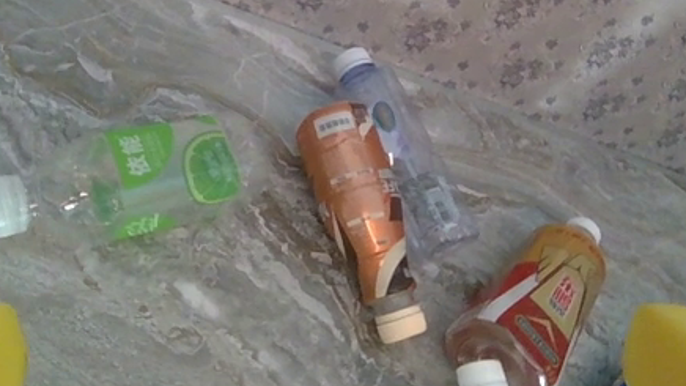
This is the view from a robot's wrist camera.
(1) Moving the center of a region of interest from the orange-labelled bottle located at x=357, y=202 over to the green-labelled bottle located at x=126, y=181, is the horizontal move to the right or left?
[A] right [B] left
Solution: B
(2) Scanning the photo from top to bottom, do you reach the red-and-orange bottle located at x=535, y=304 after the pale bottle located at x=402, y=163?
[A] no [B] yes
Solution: B
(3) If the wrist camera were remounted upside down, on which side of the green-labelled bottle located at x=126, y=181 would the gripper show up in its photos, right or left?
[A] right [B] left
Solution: B
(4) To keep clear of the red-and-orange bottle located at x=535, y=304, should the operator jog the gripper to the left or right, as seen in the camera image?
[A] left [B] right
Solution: A
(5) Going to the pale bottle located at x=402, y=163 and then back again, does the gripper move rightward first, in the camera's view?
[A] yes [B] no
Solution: A
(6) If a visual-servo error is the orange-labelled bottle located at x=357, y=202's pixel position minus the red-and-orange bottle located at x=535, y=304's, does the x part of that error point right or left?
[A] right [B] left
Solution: B
